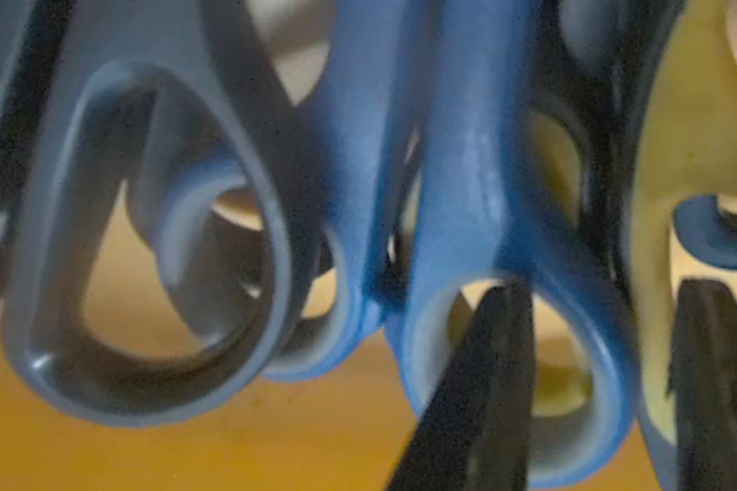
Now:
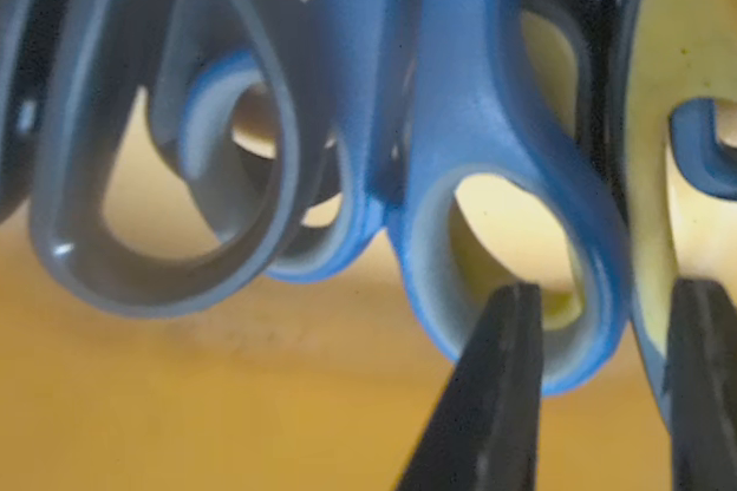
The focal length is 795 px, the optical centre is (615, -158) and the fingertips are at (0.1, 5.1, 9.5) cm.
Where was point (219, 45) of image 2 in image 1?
[200, 154]
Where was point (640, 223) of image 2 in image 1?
[646, 314]
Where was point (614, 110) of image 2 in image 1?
[619, 205]
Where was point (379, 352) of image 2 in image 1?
[378, 429]
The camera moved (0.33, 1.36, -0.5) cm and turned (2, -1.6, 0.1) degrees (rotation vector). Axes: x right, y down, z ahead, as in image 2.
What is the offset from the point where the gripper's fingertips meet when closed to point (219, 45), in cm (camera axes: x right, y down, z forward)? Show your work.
Same point in image 1: (200, 154)
Lens distortion: small
Corrected for the turn = (200, 154) rotated by (-2, 1.6, -0.1) degrees = (223, 183)
Shift in y = 183 - 45 = 138 px
Pixels from centre = 183 - (-158) = 341 px
Depth = (focal length * move down - pixels from centre * move ahead) / shift = (795 * 1.36 - 341 * (-0.5)) / 138 = (1081.2 - (-170.5)) / 138 = 1251.7 / 138 = 9.1 cm
Right of the camera = (x - centre x) * depth / focal length = (219 - 615) * 9.1 / 795 = -4.5 cm
Down from the camera = (y - centre y) * depth / focal length = (45 - (-158)) * 9.1 / 795 = 2.3 cm
From the fingertips = (right, down, depth) - fingertips = (-4.5, 2.3, 9.1) - (0.1, 5.1, 9.5) = (-4.6, -2.8, -0.4) cm
Would closing now pinch that exact spot? no
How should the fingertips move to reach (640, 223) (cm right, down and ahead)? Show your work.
Same point in image 1: (646, 314)
Lens distortion: small
Corrected for the turn = (646, 314) rotated by (-2, 1.6, -0.1) degrees = (670, 353)
Shift in y = 353 - 223 = 130 px
Pixels from centre = 353 - (-158) = 511 px
Depth = (focal length * move down - pixels from centre * move ahead) / shift = (795 * 1.36 - 511 * (-0.5)) / 130 = (1081.2 - (-255.5)) / 130 = 1336.7 / 130 = 10.3 cm
Right of the camera: about 0.3 cm
Down from the camera: about 4.6 cm
From the fingertips = (right, down, depth) - fingertips = (0.3, 4.6, 10.3) - (0.1, 5.1, 9.5) = (0.2, -0.5, 0.8) cm
Would closing now pinch that exact spot? maybe
